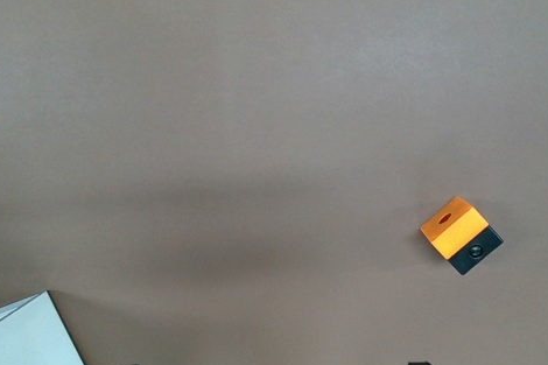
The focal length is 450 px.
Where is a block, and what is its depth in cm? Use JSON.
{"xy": [458, 232], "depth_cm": 58.5}
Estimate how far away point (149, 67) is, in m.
0.623
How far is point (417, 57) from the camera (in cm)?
60.9
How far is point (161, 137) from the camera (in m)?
0.644
